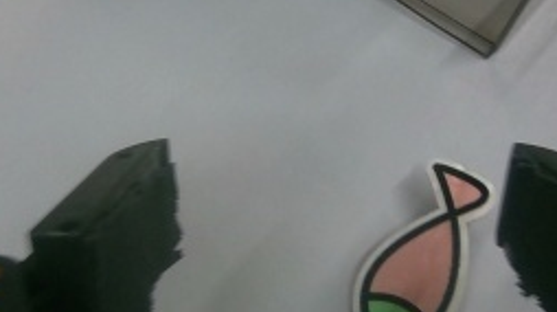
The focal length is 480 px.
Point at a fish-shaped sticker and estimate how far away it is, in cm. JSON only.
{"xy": [415, 271], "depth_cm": 12.0}
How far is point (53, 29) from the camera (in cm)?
16.7
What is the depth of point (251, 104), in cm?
15.4
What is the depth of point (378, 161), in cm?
14.5
